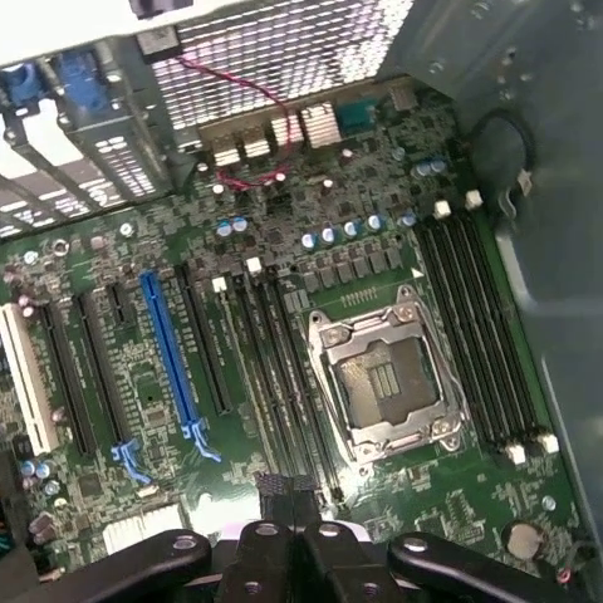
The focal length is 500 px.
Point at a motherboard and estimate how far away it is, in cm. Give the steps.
Location: (312, 323)
Endpoints: (20, 468), (516, 314)
Size in pixels = sqrt((516 - 20)**2 + (468 - 314)**2) = 519 px
Actual size ~ 30.8 cm
Depth = focal length * actual size / size in pixels = 500 * 30.8 / 519 = 29.7 cm
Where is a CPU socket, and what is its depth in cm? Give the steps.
Location: (382, 369)
Endpoints: (368, 313), (406, 449)
Size in pixels = sqrt((406 - 368)**2 + (449 - 313)**2) = 141 px
Actual size ~ 8.3 cm
Depth = focal length * actual size / size in pixels = 500 * 8.3 / 141 = 29.4 cm
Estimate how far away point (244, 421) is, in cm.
29.4
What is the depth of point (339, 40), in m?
0.221
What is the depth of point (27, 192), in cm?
23.5
